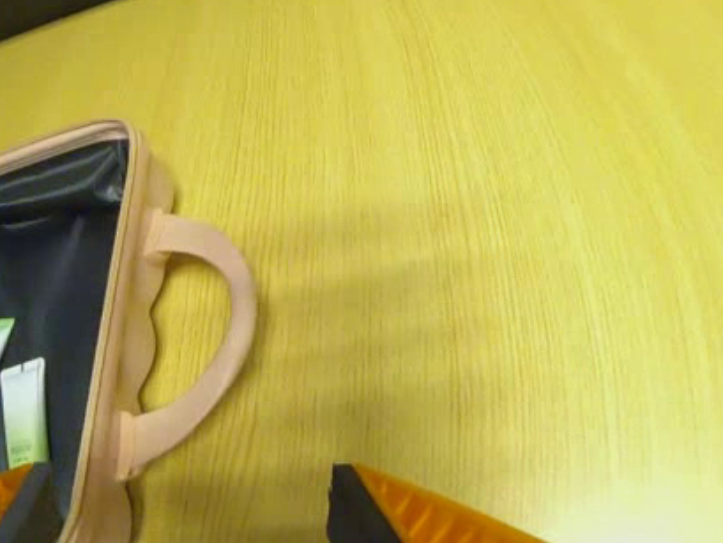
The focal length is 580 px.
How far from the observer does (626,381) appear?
0.922ft

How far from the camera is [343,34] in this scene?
0.453m

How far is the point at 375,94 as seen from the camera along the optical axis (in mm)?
412

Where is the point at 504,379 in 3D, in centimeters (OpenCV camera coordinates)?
(8.0, 6.5, 29.5)

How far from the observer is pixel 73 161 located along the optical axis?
362 millimetres

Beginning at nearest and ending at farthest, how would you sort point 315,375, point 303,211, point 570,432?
point 570,432, point 315,375, point 303,211

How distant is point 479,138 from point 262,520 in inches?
11.77

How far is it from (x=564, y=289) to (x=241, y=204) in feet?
0.734

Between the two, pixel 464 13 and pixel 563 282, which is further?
pixel 464 13

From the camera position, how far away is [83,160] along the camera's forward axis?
360 millimetres

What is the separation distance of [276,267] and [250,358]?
0.067 m

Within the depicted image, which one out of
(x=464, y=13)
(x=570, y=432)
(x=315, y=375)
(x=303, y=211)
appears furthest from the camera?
(x=464, y=13)

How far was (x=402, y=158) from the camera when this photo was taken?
0.379 m

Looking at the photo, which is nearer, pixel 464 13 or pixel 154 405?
pixel 154 405

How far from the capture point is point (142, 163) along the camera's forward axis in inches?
12.96

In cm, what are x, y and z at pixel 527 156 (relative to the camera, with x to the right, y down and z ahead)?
(11.5, -8.2, 36.2)

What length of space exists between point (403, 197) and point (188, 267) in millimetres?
151

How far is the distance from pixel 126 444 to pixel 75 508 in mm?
54

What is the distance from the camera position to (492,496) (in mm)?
265

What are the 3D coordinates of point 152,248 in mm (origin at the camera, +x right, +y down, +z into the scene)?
(-125, -15, 322)

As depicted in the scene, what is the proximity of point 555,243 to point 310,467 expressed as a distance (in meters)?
0.199

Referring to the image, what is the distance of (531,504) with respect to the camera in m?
0.259
